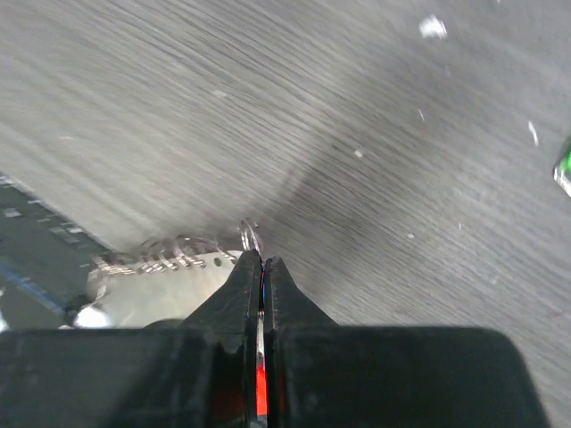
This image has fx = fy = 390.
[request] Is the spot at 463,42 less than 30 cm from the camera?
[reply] Yes.
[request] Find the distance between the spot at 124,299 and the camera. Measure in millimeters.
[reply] About 242 mm.
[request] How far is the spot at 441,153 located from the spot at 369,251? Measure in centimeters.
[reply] About 5.9 cm.
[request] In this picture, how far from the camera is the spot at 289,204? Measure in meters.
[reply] About 0.206 m.
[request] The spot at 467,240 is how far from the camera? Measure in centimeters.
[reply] About 19.3 cm.
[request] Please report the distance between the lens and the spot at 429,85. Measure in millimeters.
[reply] About 180 mm.
